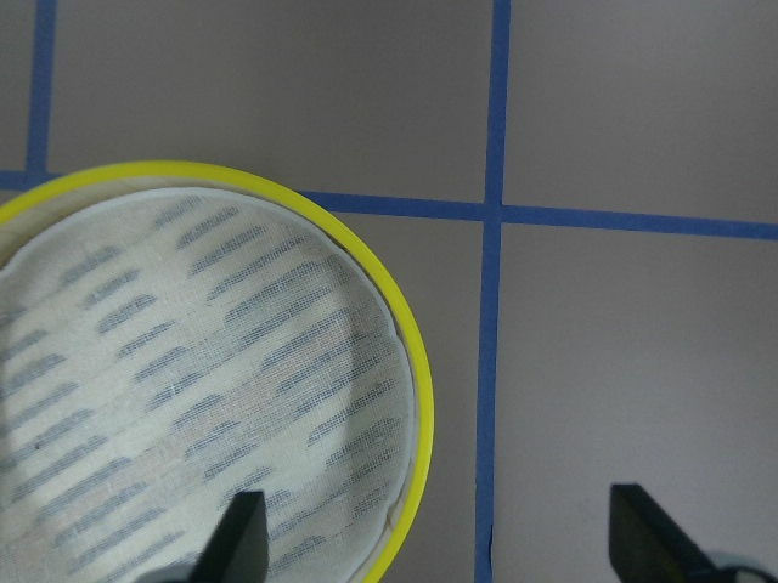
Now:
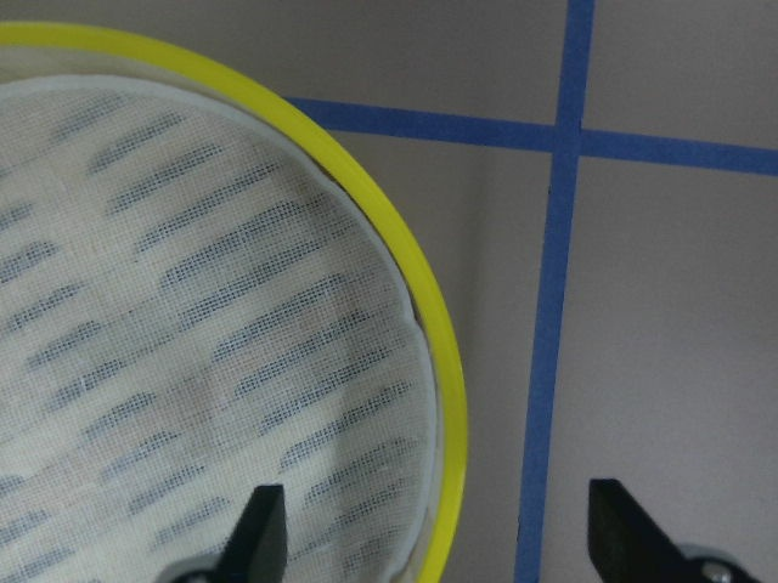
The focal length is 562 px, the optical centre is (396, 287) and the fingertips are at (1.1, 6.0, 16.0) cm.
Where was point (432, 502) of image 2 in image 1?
[413, 454]
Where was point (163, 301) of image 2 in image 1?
[228, 331]
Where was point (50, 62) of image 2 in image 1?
[159, 181]
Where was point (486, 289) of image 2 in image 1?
[444, 316]
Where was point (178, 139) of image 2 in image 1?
[236, 224]
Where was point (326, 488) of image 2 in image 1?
[340, 455]
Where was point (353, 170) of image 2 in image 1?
[351, 238]
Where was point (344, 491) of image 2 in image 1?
[353, 456]
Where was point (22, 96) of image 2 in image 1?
[136, 201]
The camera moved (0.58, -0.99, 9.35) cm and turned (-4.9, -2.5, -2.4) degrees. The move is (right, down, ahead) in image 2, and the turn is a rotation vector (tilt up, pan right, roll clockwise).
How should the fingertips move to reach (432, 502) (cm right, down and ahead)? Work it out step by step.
In image 1: (413, 454)
Lens distortion: small
Without the rotation = (413, 454) rotated by (4.9, 2.5, 2.4) degrees = (431, 404)
Parallax in y = 404 - 502 = -98 px
Pixels from centre = 404 - 287 = 117 px
Depth = (focal length · move down - pixels from centre · move ahead) / parallax = (562 · (-0.99) - 117 · 9.35) / (-98) = (-556.38 - 1093.95) / (-98) = -1650.33 / (-98) = 16.8 cm
Right of the camera = (x - centre x) · depth / focal length = (432 - 396) · 16.8 / 562 = 1.1 cm
Down from the camera = (y - centre y) · depth / focal length = (502 - 287) · 16.8 / 562 = 6.4 cm
Offset = (right, down, depth) - fingertips = (1.1, 6.4, 16.8) - (1.1, 6.0, 16.0) = (0.0, 0.4, 0.8) cm
Is that point where the fingertips would close? maybe
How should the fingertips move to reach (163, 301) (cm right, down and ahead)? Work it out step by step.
In image 1: (228, 331)
Lens distortion: small
Without the rotation = (228, 331) rotated by (4.9, 2.5, 2.4) degrees = (254, 276)
Parallax in x = 254 - 163 = 91 px
Pixels from centre = 254 - 396 = -142 px
Depth = (focal length · move right - pixels from centre · move ahead) / parallax = (562 · 0.58 - (-142) · 9.35) / 91 = (325.96 - (-1327.7)) / 91 = 1653.66 / 91 = 18.2 cm
Right of the camera = (x - centre x) · depth / focal length = (163 - 396) · 18.2 / 562 = -7.5 cm
Down from the camera = (y - centre y) · depth / focal length = (301 - 287) · 18.2 / 562 = 0.5 cm
Offset = (right, down, depth) - fingertips = (-7.5, 0.5, 18.2) - (1.1, 6.0, 16.0) = (-8.6, -5.5, 2.2) cm
Is that point where the fingertips would close? no
